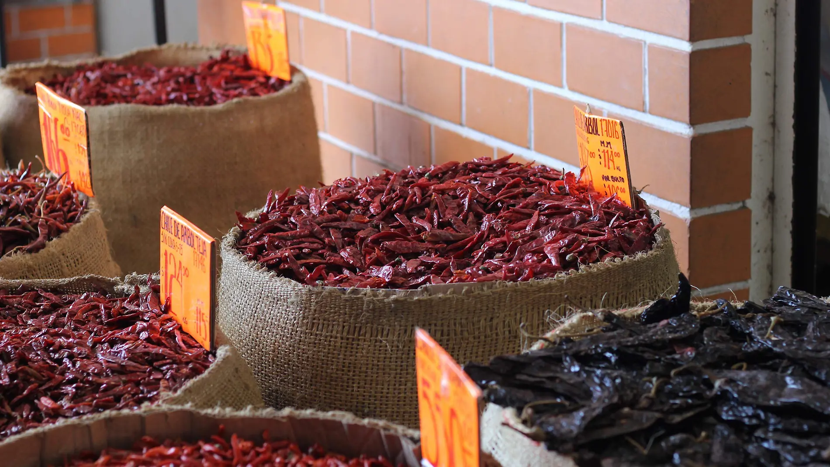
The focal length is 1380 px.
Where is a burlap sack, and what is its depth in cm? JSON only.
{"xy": [386, 321], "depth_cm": 155.5}
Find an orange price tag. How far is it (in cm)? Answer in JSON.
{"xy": [188, 276], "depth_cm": 158.7}
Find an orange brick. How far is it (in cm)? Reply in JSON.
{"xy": [605, 66], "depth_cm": 207.5}
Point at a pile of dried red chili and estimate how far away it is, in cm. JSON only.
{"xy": [443, 226], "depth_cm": 175.4}
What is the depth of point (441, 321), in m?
1.546
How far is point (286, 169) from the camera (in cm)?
245.0
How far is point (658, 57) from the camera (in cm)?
196.6
